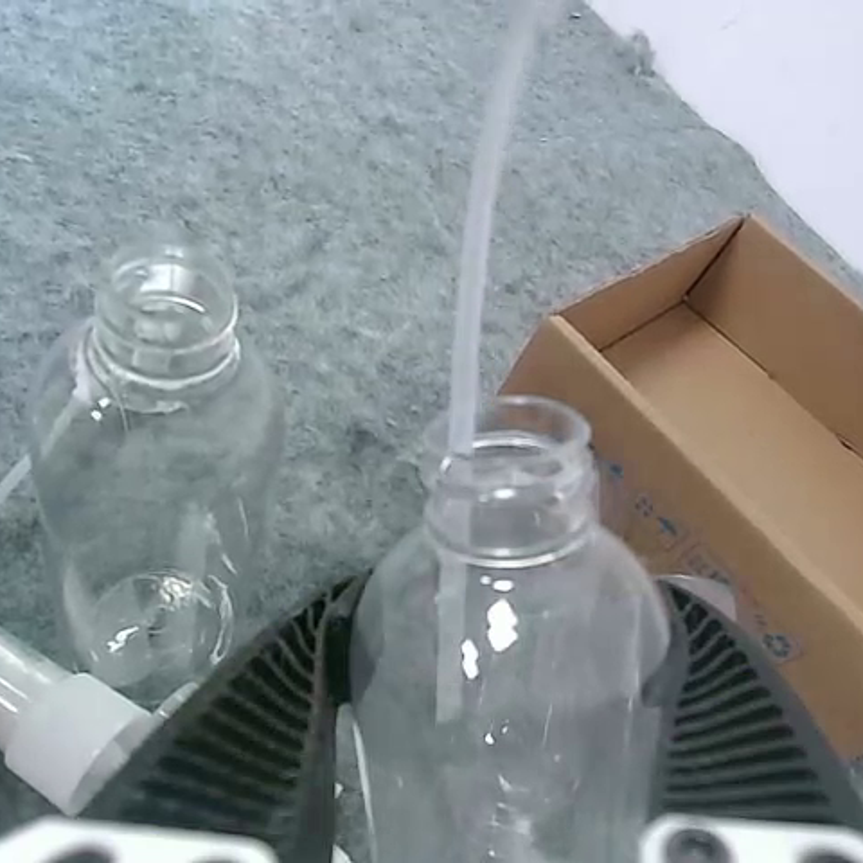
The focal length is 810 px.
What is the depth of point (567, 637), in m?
0.102
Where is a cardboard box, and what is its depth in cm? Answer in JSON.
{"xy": [793, 459], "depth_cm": 31.6}
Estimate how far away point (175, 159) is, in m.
0.281
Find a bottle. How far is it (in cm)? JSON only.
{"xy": [509, 630], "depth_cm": 10.1}
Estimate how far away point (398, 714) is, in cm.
10.6
